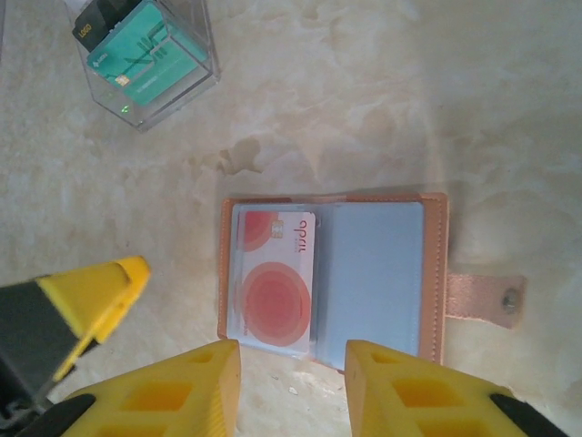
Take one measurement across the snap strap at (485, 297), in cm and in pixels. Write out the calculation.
Actual span ≈ 2.2 cm
Opposite edges: (484, 320), (487, 276)
Span in the image = √((487 − 484)² + (320 − 276)²) = 44 px
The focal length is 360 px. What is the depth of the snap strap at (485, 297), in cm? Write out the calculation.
Depth = focal length × actual span ÷ span in the image = 360 × 2.2 ÷ 44 = 18.0 cm
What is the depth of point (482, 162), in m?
0.18
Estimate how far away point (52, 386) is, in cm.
17.0
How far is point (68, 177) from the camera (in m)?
0.41
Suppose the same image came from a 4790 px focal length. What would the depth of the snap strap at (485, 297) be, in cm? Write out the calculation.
Depth = focal length × actual span ÷ span in the image = 4790 × 2.2 ÷ 44 = 239.5 cm
